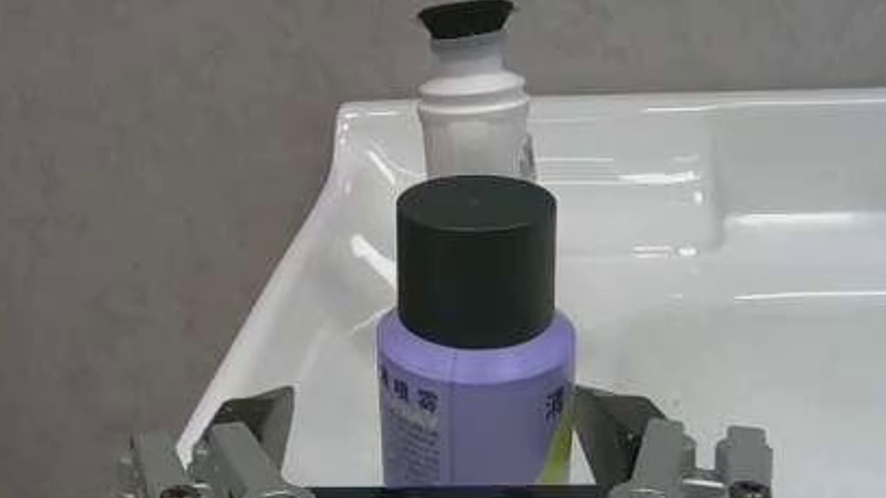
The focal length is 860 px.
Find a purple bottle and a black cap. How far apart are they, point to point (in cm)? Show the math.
Purple bottle: pixel (477, 347), depth ~ 17.3 cm
Black cap: pixel (477, 237), depth ~ 17.0 cm
Difference in the image plane ~ 2.2 cm
Depth difference = 17.3 - 17.0 = 0.3 cm
Straight-line distance = sqrt(difference in the image plane**2 + depth difference**2) = sqrt(2.2**2 + 0.3**2) = 2.2 cm
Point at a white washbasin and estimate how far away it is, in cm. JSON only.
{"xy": [800, 265], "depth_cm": 43.9}
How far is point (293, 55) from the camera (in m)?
0.514
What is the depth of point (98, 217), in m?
0.566
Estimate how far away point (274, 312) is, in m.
0.311
